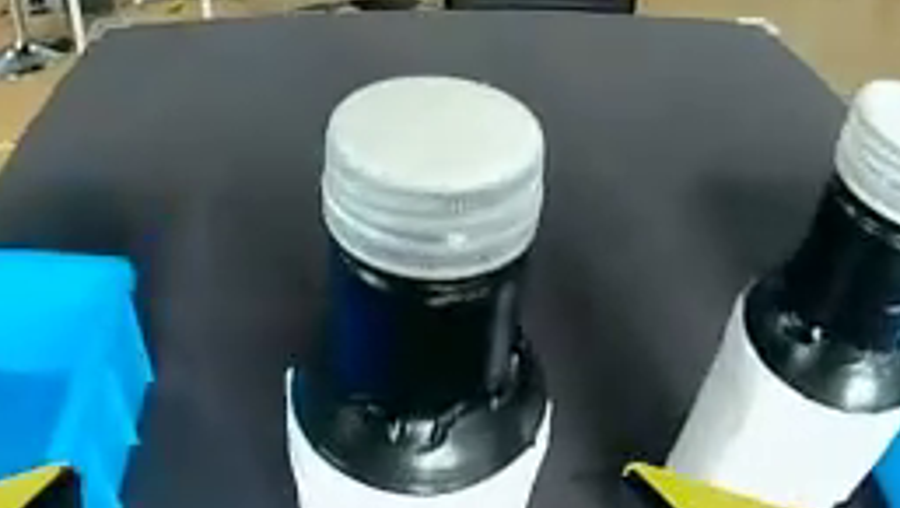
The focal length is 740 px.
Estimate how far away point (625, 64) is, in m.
0.60
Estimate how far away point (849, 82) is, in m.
2.34
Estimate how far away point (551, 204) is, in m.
0.45
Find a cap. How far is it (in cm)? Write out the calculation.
Location: (435, 162)
Edges: (323, 178), (544, 178)
Apparent size = 544 - 323 = 221 px
Actual size ≈ 3.7 cm
Depth = focal length × actual size / apparent size = 740 × 3.7 / 221 = 12.4 cm
